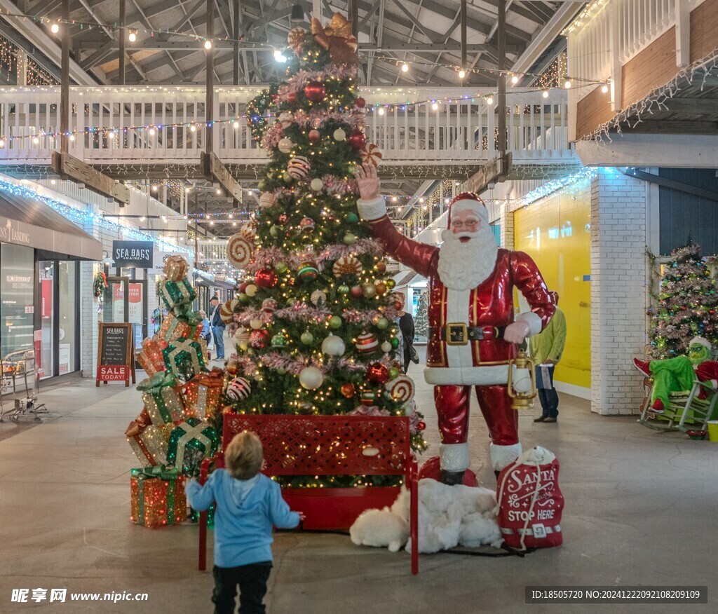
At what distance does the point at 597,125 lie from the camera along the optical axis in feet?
29.3

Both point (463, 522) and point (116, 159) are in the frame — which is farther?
point (116, 159)

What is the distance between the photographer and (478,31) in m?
14.2

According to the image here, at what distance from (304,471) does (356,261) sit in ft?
5.00

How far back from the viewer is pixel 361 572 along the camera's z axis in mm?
3900

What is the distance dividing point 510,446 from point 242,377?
2003 millimetres

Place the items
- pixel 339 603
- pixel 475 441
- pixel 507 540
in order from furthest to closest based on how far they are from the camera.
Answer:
pixel 475 441 → pixel 507 540 → pixel 339 603

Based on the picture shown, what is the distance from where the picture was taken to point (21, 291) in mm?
12633

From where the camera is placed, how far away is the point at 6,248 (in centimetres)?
1215

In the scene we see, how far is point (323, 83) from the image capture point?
519 centimetres

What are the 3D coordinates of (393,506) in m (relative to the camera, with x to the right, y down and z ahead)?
(0.23, 1.32, 4.50)

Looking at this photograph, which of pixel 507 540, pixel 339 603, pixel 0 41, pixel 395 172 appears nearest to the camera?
pixel 339 603

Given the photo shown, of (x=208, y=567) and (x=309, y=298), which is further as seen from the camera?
(x=309, y=298)

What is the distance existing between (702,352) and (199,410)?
21.0 ft

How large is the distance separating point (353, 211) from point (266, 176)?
0.79 meters

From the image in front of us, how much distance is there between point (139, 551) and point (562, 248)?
960 centimetres

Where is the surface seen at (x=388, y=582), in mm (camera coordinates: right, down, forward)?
(161, 1523, 3760)

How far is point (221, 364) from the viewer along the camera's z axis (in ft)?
57.1

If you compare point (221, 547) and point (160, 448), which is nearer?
point (221, 547)

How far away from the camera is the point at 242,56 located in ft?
57.6

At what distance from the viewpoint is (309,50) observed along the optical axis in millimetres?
5277

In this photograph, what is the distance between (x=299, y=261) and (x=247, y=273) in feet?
1.61

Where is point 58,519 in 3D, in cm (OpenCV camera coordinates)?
(-218, 155, 494)
